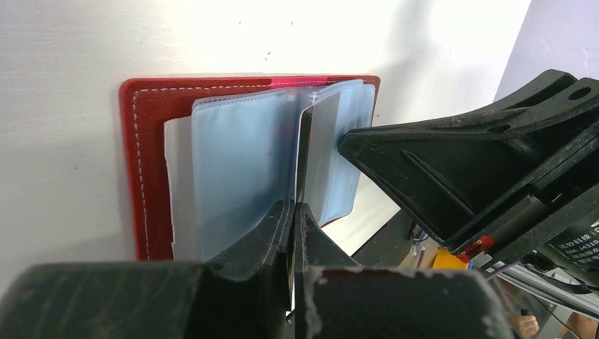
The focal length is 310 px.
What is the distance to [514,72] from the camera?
617 mm

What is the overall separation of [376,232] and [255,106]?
260 mm

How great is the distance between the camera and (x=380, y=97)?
225mm

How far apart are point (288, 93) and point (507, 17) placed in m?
0.49

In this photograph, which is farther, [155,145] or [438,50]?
[438,50]

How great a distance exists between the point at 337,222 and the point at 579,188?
151mm

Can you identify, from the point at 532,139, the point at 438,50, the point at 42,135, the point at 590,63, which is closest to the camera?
the point at 42,135

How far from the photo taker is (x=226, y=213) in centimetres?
13.2

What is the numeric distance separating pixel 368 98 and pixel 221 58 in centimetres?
11.3

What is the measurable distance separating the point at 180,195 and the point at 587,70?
73.8cm

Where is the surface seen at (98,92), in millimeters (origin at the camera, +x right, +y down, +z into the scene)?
(-56, -21, 88)

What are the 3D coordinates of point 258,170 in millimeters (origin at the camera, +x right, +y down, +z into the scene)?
(-18, 1, 140)

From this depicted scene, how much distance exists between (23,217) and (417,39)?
0.25 metres

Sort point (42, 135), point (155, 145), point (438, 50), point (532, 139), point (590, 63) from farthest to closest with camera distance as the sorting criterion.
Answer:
point (590, 63), point (438, 50), point (532, 139), point (155, 145), point (42, 135)

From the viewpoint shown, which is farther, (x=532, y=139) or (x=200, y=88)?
(x=532, y=139)

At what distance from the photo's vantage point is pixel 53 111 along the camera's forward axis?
8.1cm

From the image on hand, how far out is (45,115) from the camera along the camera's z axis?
80 millimetres

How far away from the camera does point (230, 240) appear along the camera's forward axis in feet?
0.46

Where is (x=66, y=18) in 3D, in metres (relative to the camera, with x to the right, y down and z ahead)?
(-0.057, -0.037, 0.077)

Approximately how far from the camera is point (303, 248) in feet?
0.28

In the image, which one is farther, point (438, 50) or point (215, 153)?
point (438, 50)

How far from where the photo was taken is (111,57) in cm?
8.7

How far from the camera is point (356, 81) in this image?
18.1cm
